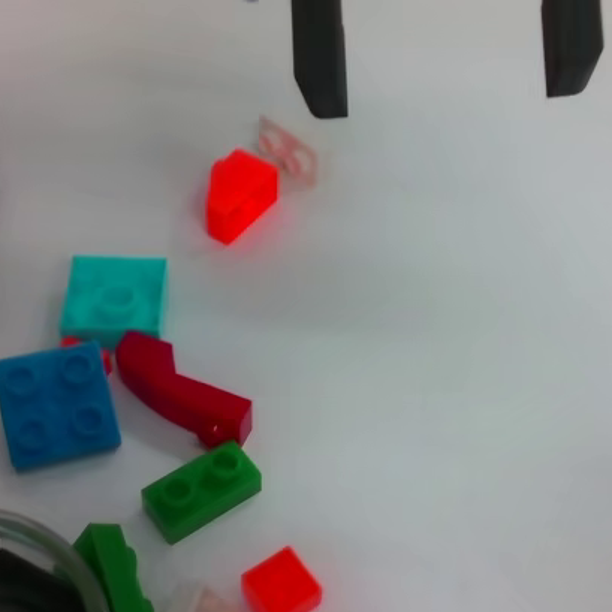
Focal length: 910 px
To fit around the blue block at (59, 418), the fingers should spread 1.2 in.
